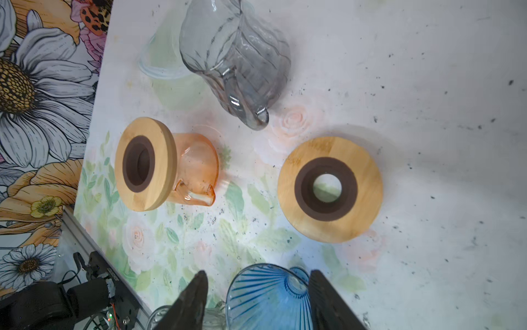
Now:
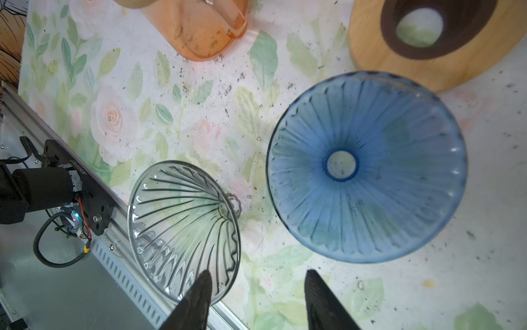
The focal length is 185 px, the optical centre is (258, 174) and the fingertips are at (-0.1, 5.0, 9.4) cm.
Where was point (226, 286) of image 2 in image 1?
out of view
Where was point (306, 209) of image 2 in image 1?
out of view
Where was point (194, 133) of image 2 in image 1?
[194, 251]
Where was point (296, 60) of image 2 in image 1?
[255, 202]
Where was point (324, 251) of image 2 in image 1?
out of view
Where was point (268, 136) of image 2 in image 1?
[244, 256]
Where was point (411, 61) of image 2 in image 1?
[318, 222]
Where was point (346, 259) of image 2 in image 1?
out of view
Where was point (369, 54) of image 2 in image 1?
[293, 214]
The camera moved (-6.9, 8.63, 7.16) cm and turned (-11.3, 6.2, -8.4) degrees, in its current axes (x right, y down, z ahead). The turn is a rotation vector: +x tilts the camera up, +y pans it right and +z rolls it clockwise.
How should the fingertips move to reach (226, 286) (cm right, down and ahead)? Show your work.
Match in image 1: out of view, so can't triangulate
Depth by eye ≈ 13.0 cm
Right of the camera ≈ -2.2 cm
Down from the camera ≈ 7.4 cm
Offset = (right, down, depth) - fingertips = (-2.2, 7.4, 13.0) - (-0.1, 5.0, 9.4) = (-2.1, 2.4, 3.6) cm
If I closed now, would that point be between the fingertips? no
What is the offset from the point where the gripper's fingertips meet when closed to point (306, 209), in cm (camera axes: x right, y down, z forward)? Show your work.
Match in image 1: out of view, so can't triangulate
Depth by eye ≈ 12.9 cm
Right of the camera ≈ 3.4 cm
Down from the camera ≈ 2.3 cm
Offset = (right, down, depth) - fingertips = (3.4, 2.3, 12.9) - (-0.1, 5.0, 9.4) = (3.5, -2.7, 3.5) cm
If I closed now, would that point be between the fingertips? no
